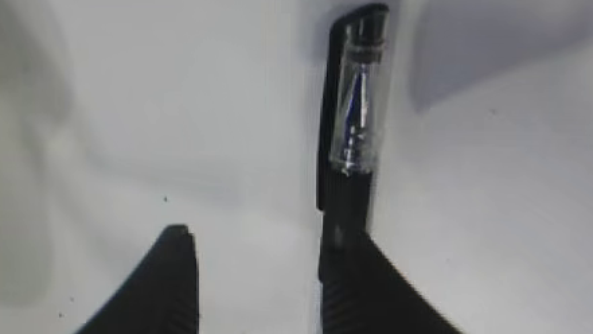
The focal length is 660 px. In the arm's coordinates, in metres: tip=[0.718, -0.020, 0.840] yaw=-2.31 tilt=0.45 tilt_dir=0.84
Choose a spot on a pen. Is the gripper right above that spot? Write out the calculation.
Pen: pixel (351, 109)
Spot straight below the gripper: (322, 151)
Error right in the picture ~ 0.006 m
Error up in the picture ~ 0.011 m
Picture right, in the arm's axes = (cos(yaw), sin(yaw)) = (cos(-2.31), sin(-2.31)) = (-0.674, -0.739)
Picture up, in the arm's axes = (-sin(yaw), cos(yaw)) = (0.739, -0.674)
Move = error right * picture right + error up * picture up = 0.006 * (-0.674, -0.739) + 0.011 * (0.739, -0.674) = (0.004, -0.012) m
Goal = tip + move = (0.718, -0.020) + (0.004, -0.012) = (0.722, -0.032) m
Distance to move = sqrt(0.004**2 + (-0.012)**2) = 0.013 m
Lined up (within 0.02 m)? 0.013 < 0.02, so yes
